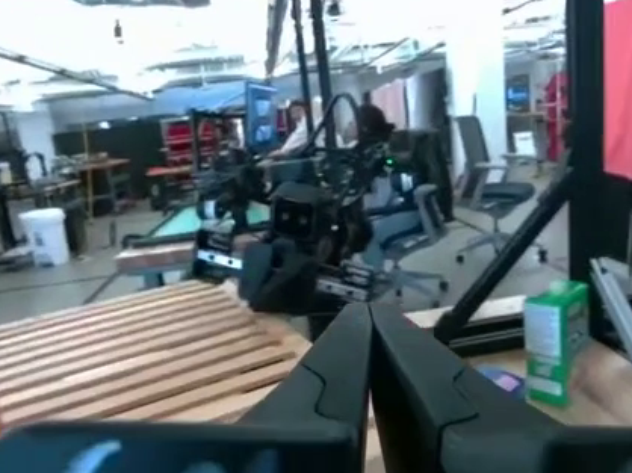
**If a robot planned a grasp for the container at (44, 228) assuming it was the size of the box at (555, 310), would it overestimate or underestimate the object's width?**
underestimate

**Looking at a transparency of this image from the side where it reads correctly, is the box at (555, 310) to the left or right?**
right

